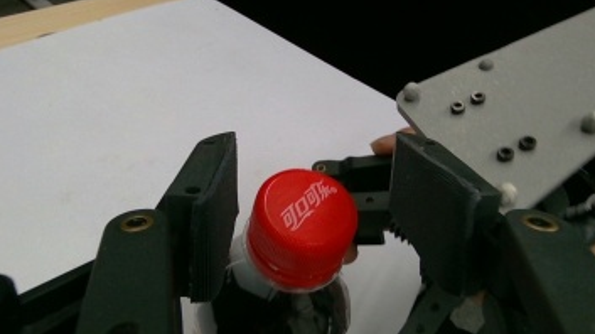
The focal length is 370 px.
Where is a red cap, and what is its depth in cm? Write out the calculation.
Pixel: (304, 218)
Edges: (253, 213), (347, 244)
Span in the image = sqrt((347 - 253)^2 + (244 - 213)^2) = 99 px
Real span: about 2.5 cm
Distance from the camera = focal length * real span / span in the image = 370 * 2.5 / 99 = 9.3 cm
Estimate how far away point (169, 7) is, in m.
0.546
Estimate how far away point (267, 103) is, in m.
0.447
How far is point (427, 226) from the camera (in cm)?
8.9
